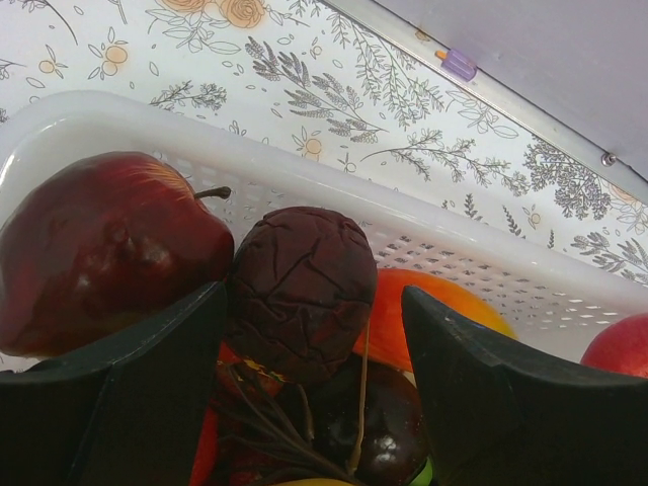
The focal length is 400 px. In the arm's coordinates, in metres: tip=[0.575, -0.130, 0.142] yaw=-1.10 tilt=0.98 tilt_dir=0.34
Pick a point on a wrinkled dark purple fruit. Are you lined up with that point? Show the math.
Wrinkled dark purple fruit: at (302, 278)
Spot straight below the gripper: (312, 294)
Gap right in the image ≈ -0.006 m
Gap up in the image ≈ 0.005 m
Image right, in the arm's axes = (cos(yaw), sin(yaw)) = (cos(-1.10), sin(-1.10)) = (0.454, -0.891)
Image up, in the arm's axes = (-sin(yaw), cos(yaw)) = (0.891, 0.454)
Move = gap right · image right + gap up · image up = -0.006 · (0.454, -0.891) + 0.005 · (0.891, 0.454) = (0.002, 0.008) m
Target = tip + move = (0.575, -0.130) + (0.002, 0.008) = (0.577, -0.122) m
Distance to move = √(0.002² + 0.008²) = 0.008 m
Lined up (within 0.02 m)? 0.008 < 0.02, so yes
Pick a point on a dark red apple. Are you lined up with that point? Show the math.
Dark red apple: at (113, 238)
Spot straight below the gripper: (312, 294)
Gap right in the image ≈ -0.067 m
Gap up in the image ≈ 0.017 m
Image right, in the arm's axes = (cos(yaw), sin(yaw)) = (cos(-1.10), sin(-1.10)) = (0.454, -0.891)
Image up, in the arm's axes = (-sin(yaw), cos(yaw)) = (0.891, 0.454)
Move = gap right · image right + gap up · image up = -0.067 · (0.454, -0.891) + 0.017 · (0.891, 0.454) = (-0.015, 0.067) m
Target = tip + move = (0.575, -0.130) + (-0.015, 0.067) = (0.560, -0.063) m
Distance to move = √((-0.015)² + 0.067²) = 0.069 m
Lined up (within 0.02 m)? 0.069 ≥ 0.02, so no
